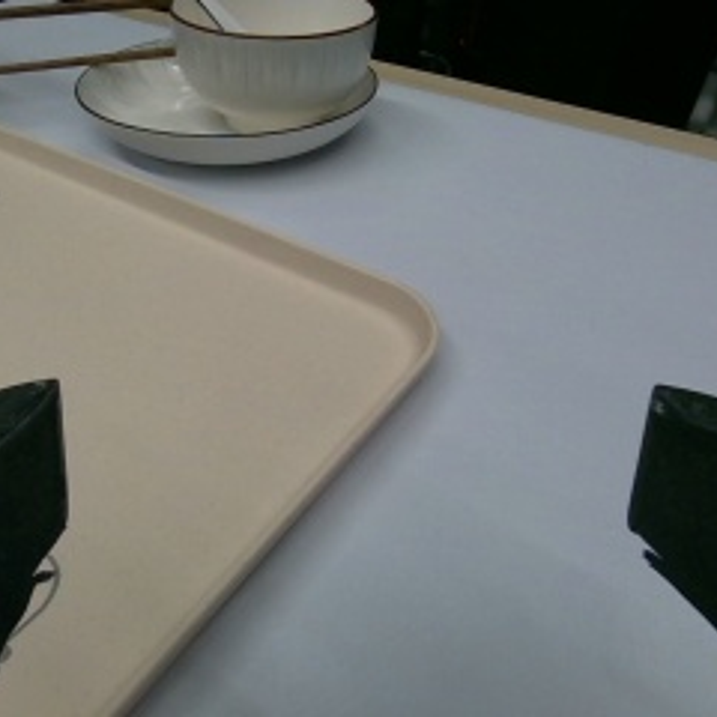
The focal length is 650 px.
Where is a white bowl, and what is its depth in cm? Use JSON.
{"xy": [276, 67], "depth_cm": 33.2}
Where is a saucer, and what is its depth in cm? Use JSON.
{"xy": [135, 97], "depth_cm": 40.5}
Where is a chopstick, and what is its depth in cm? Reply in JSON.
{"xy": [153, 52], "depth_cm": 40.8}
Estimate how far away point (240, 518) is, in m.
0.19
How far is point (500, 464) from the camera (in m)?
0.21
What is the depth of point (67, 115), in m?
0.42
